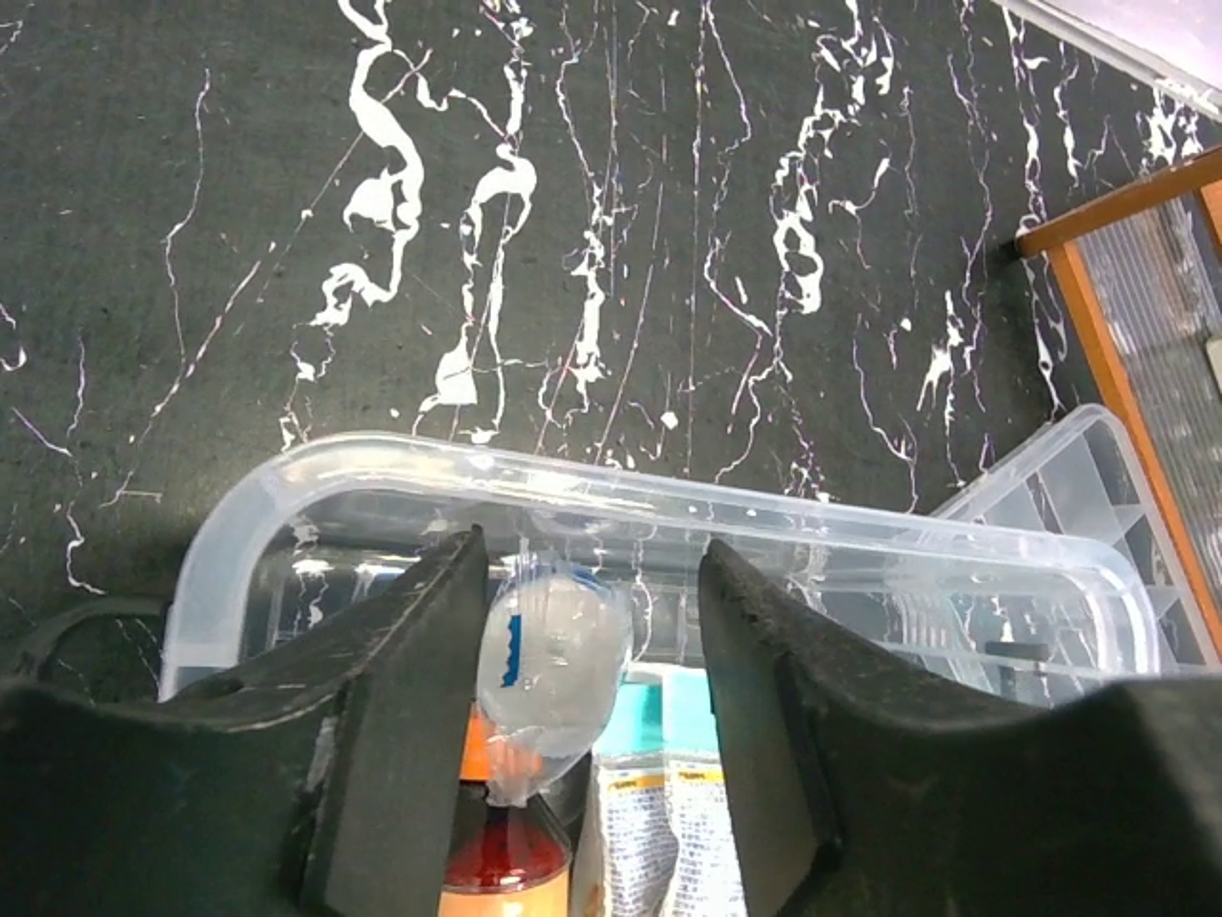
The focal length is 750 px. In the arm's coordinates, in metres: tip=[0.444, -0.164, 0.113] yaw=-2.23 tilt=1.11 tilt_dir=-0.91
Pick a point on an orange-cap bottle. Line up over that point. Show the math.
Orange-cap bottle: at (506, 868)
Spot straight below the gripper: (588, 559)
Gap right in the picture ≈ 0.004 m
Gap up in the picture ≈ -0.074 m
Picture right, in the arm's axes = (cos(yaw), sin(yaw)) = (cos(-2.23), sin(-2.23)) = (-0.612, -0.790)
Picture up, in the arm's axes = (-sin(yaw), cos(yaw)) = (0.790, -0.612)
Move = gap right × picture right + gap up × picture up = 0.004 × (-0.612, -0.790) + (-0.074) × (0.790, -0.612) = (-0.061, 0.042) m
Goal = tip + move = (0.444, -0.164) + (-0.061, 0.042) = (0.383, -0.122) m
Length of the move = √((-0.061)² + 0.042²) = 0.074 m
Lined up before moving (within 0.02 m)? 0.074 ≥ 0.02, so no
